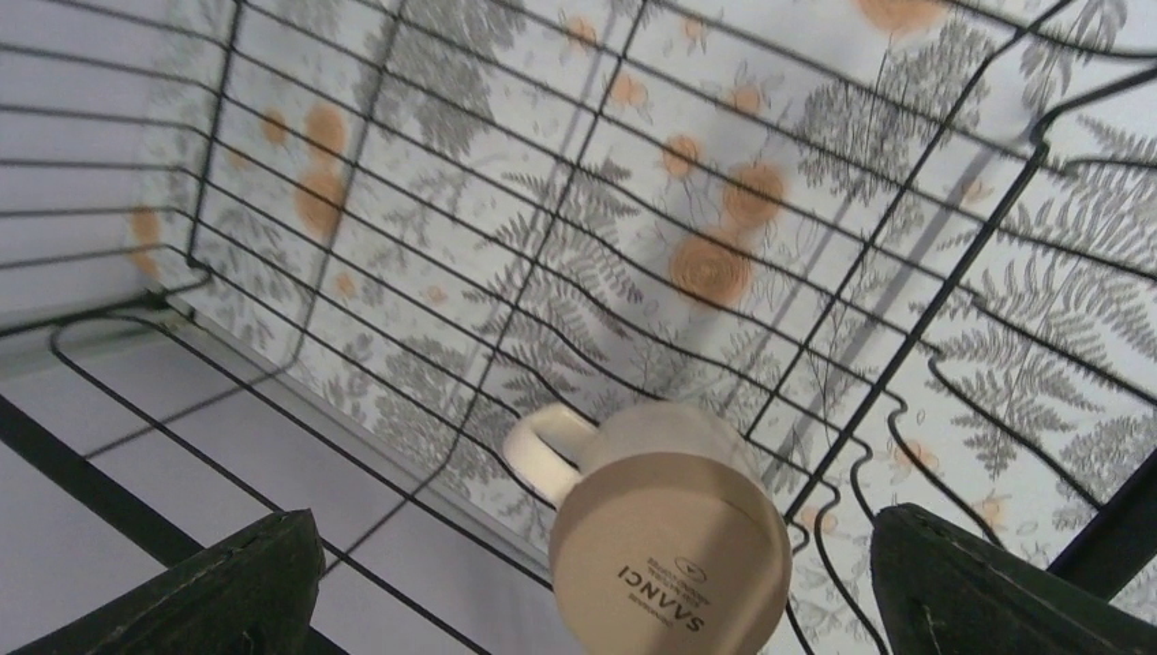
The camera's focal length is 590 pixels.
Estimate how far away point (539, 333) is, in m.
0.332
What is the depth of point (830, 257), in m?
0.274
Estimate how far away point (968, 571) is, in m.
0.070
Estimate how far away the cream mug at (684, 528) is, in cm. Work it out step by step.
Actual size ≈ 8.4 cm
Edge pixels: (553, 528), (785, 528)
Apparent size = 785 − 553 = 232 px
Depth = focal length × actual size / apparent size = 590 × 8.4 / 232 = 21.4 cm
